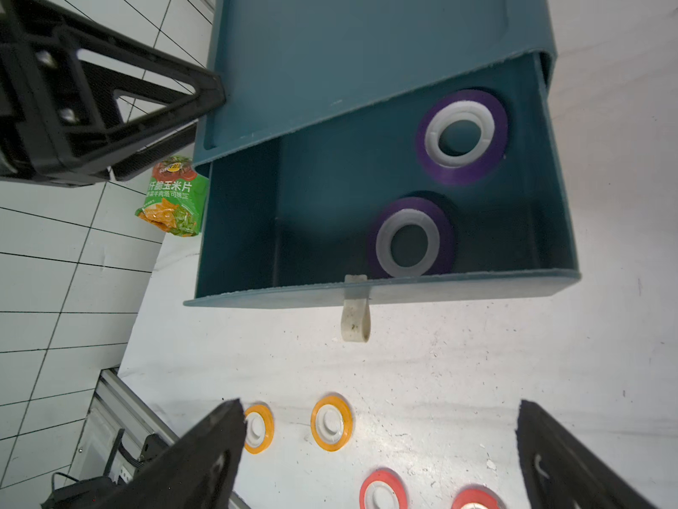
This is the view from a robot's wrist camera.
Operator: how far left or right do the fingers have to go to be in line with the purple tape roll located at x=476, y=107
Roughly is fine.
Robot: right by 6 centimeters
Operator: The purple tape roll located at x=476, y=107: how far in front of the fingers, along the direction the hand points? Roughly is fine.
Robot: 14 centimeters
